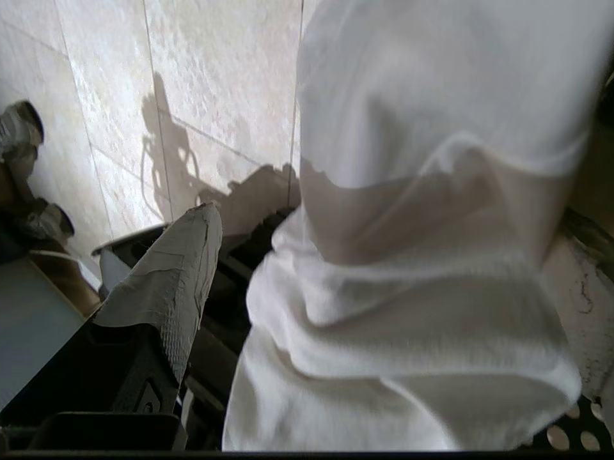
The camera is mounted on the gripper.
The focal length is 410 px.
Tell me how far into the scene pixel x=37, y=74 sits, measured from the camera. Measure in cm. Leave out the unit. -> 113.3
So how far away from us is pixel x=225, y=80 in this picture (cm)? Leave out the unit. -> 65.2
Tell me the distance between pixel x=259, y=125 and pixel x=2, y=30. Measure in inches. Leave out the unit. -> 37.4
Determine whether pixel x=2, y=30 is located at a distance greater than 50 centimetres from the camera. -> yes
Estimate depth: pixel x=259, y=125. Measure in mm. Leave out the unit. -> 644
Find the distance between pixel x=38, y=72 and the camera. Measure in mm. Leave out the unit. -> 1119
